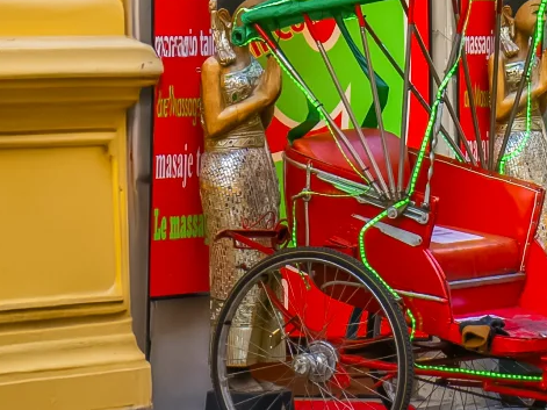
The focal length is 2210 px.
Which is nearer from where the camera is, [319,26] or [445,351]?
[445,351]

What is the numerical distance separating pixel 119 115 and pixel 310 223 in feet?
2.85

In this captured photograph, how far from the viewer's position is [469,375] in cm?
831

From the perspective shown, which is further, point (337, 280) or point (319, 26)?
point (319, 26)

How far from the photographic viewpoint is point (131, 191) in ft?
30.4

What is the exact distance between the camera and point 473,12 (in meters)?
11.0

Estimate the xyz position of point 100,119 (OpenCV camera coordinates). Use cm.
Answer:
(-68, -34, 871)

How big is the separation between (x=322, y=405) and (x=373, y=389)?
38 cm

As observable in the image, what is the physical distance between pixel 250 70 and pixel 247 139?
300mm

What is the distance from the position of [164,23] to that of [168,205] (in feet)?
2.50

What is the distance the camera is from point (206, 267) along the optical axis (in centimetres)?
948

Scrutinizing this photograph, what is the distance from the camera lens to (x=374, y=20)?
10.5 m

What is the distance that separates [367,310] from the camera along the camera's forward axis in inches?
332

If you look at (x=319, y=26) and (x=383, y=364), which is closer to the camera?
(x=383, y=364)

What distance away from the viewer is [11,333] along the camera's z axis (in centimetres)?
845

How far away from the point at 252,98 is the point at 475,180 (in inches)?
41.5

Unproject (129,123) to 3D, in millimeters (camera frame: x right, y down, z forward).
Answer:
(-595, -337, 9226)

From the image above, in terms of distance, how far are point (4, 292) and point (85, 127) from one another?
2.41 feet

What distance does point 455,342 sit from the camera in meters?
8.20

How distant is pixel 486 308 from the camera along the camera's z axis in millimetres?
8446

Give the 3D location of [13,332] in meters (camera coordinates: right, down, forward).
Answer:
(-0.98, 0.48, 8.46)
